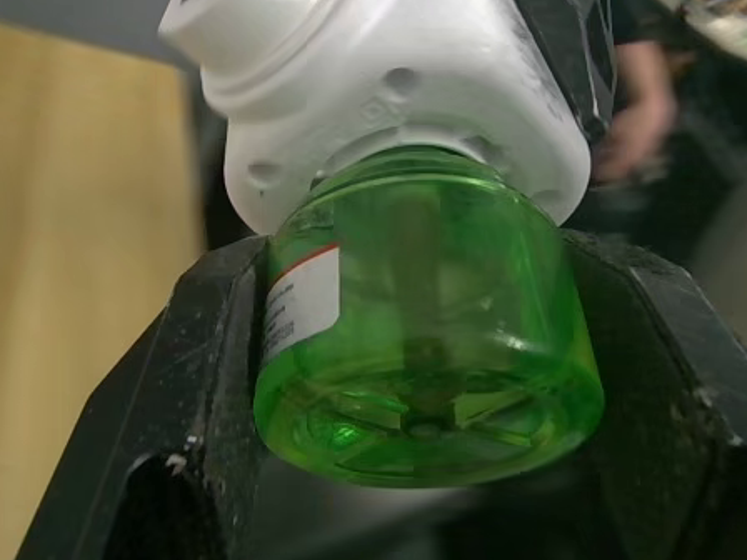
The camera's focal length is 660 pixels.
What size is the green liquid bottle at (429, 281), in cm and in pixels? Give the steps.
True size ~ 4.4 cm
Edge pixels: (429, 147), (429, 485)
Size in the image = 485 - 147 = 338 px
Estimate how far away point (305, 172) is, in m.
0.104
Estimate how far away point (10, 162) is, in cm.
42.1
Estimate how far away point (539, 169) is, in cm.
10.3
